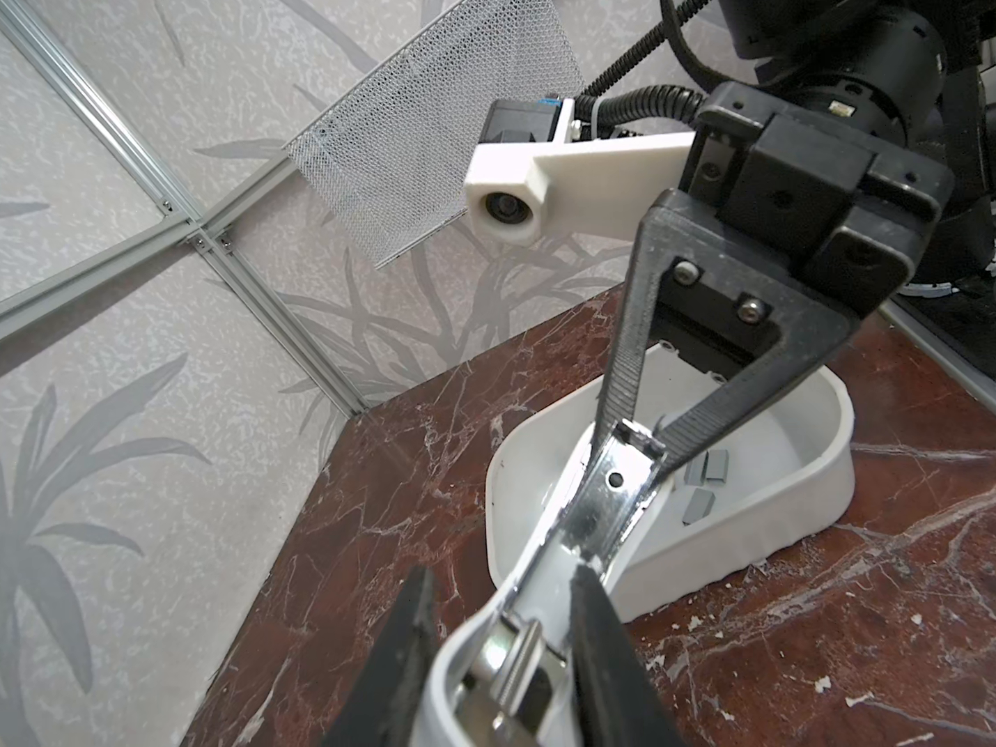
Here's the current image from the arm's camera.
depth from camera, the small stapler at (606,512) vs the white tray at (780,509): closer
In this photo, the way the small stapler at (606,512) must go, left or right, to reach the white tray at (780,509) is right.
